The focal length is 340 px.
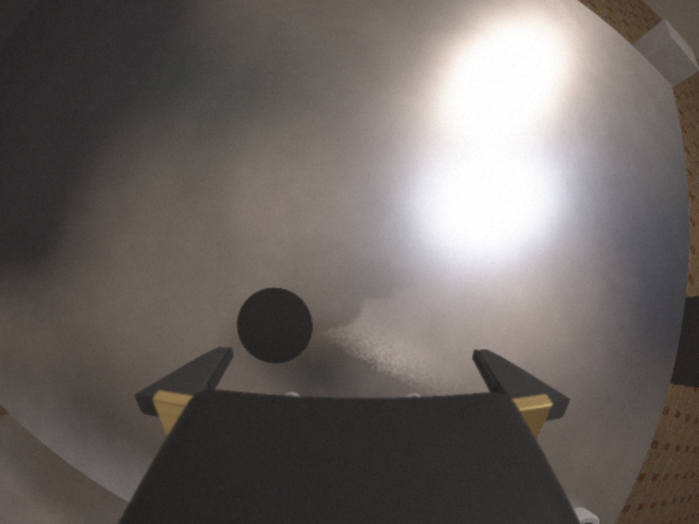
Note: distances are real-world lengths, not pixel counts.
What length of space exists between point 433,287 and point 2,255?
14.97 inches

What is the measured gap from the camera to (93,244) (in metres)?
0.205

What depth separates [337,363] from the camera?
0.219 m

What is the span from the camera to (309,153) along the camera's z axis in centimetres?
23.5

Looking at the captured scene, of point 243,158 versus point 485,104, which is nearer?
point 243,158

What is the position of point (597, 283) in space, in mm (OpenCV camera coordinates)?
(235, 20, 258)

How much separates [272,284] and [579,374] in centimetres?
27.6

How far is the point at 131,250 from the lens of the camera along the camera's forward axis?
0.686ft

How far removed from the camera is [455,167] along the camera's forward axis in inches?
9.83

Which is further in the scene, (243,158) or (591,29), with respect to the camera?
(591,29)

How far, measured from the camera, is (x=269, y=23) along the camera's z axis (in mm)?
247

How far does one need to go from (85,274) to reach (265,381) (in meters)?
0.162

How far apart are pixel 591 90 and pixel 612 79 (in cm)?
7.5

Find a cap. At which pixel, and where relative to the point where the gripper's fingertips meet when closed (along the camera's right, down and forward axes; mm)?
[275, 325], offset (-47, -1, 62)

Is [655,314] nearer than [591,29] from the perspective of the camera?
Yes

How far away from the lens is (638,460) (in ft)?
0.802

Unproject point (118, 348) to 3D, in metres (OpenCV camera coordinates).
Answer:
(-0.169, 0.063, 0.199)

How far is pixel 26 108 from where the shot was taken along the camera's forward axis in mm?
205
